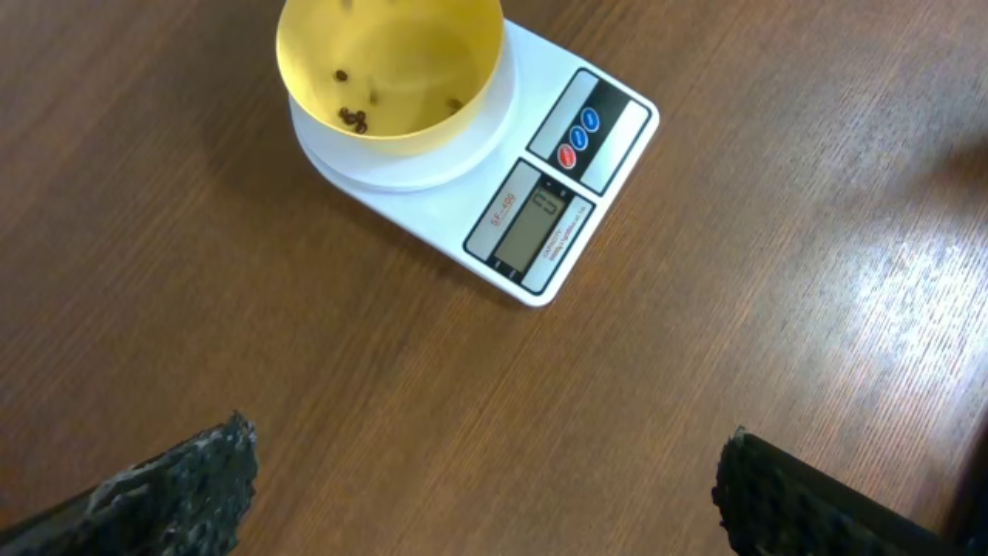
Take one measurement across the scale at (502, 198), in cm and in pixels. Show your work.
Real span ≈ 15.2 cm
Edge pixels: (404, 228), (526, 30)
Span in pixels = √((526 - 404)² + (228 - 30)²) = 233 px
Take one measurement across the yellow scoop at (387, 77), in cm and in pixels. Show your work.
Real span ≈ 11.1 cm
Edge pixels: (283, 77), (490, 77)
Span in pixels = 490 - 283 = 207 px
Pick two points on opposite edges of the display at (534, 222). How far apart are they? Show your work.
Real span ≈ 5.1 cm
Edge pixels: (507, 264), (553, 194)
Span in pixels = √((553 - 507)² + (264 - 194)²) = 84 px
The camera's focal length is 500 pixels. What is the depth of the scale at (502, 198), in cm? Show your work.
Depth = focal length × real span / span in pixels = 500 × 15.2 / 233 = 32.6 cm
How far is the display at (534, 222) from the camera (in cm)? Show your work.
Depth = focal length × real span / span in pixels = 500 × 5.1 / 84 = 30.4 cm
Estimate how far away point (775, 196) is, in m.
0.319
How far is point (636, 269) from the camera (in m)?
0.314
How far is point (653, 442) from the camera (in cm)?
29.2
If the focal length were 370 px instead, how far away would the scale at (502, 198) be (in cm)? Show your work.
Depth = focal length × real span / span in pixels = 370 × 15.2 / 233 = 24.1 cm
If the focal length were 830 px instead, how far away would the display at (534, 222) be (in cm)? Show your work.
Depth = focal length × real span / span in pixels = 830 × 5.1 / 84 = 50.4 cm
